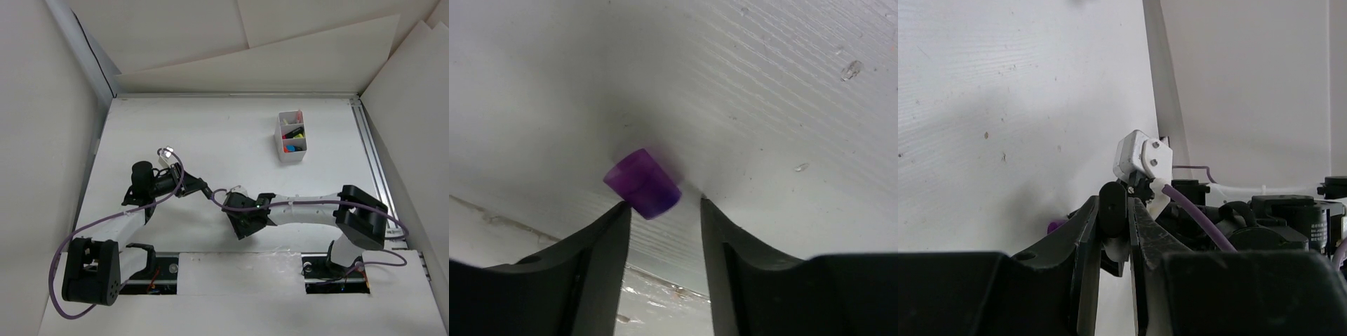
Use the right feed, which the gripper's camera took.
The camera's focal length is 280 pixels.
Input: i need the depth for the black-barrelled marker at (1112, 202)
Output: roughly 0.117 m
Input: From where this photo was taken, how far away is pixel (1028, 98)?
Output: roughly 0.294 m
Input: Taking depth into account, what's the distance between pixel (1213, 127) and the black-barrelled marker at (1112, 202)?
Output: roughly 0.797 m
